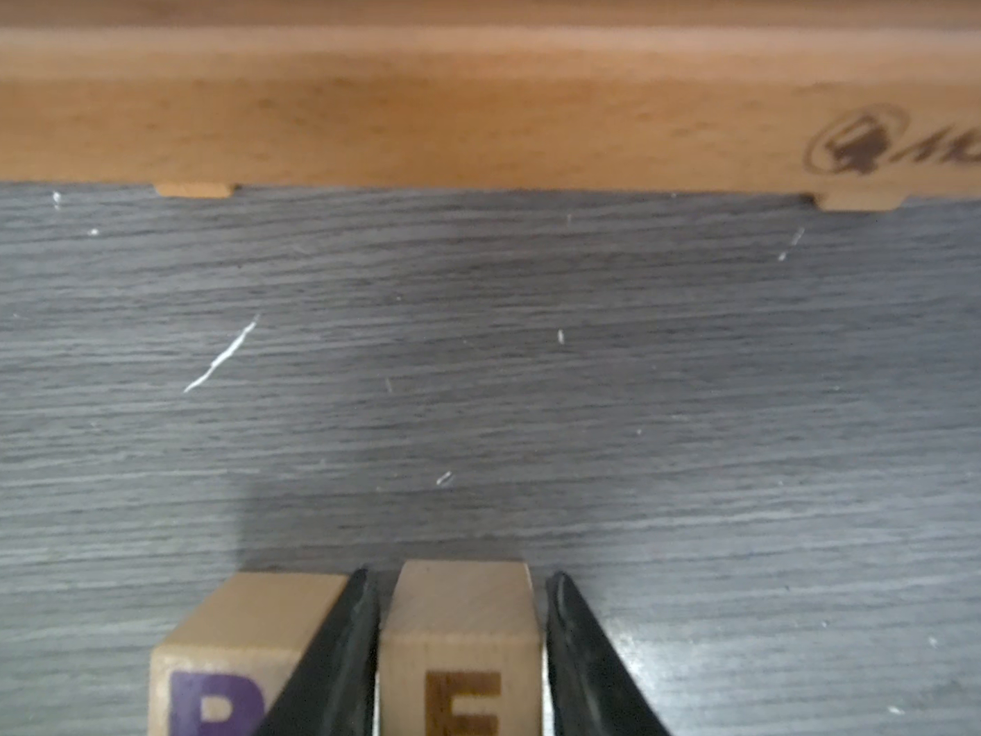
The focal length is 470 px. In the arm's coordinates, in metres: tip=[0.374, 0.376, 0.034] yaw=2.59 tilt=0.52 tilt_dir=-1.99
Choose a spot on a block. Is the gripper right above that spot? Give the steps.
Block: at (462, 643)
Spot straight below the gripper: (484, 593)
Gap right in the image: about -0.003 m
Gap up in the image: about -0.001 m
Image right, in the arm's axes = (cos(yaw), sin(yaw)) = (cos(2.59), sin(2.59)) = (-0.852, 0.524)
Image up, in the arm's axes = (-sin(yaw), cos(yaw)) = (-0.524, -0.852)
Move = gap right * image right + gap up * image up = -0.003 * (-0.852, 0.524) + (-0.001) * (-0.524, -0.852) = (0.003, -0.001) m
New position = tip + move = (0.374, 0.376) + (0.003, -0.001) = (0.377, 0.375) m
Length of the move = sqrt(0.003^2 + (-0.001)^2) = 0.003 m
Lined up (within 0.02 m)? 0.003 < 0.02, so yes
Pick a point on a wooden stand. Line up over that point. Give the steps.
Wooden stand: at (859, 100)
Spot straight below the gripper: (484, 593)
Gap right in the image: about 0.051 m
Gap up in the image: about 0.077 m
Image right, in the arm's axes = (cos(yaw), sin(yaw)) = (cos(2.59), sin(2.59)) = (-0.852, 0.524)
Image up, in the arm's axes = (-sin(yaw), cos(yaw)) = (-0.524, -0.852)
Move = gap right * image right + gap up * image up = 0.051 * (-0.852, 0.524) + 0.077 * (-0.524, -0.852) = (-0.084, -0.039) m
New position = tip + move = (0.374, 0.376) + (-0.084, -0.039) = (0.290, 0.337) m
Length of the move = sqrt((-0.084)^2 + (-0.039)^2) = 0.093 m
Lined up before moving (within 0.02 m)? 0.093 >= 0.02, so no
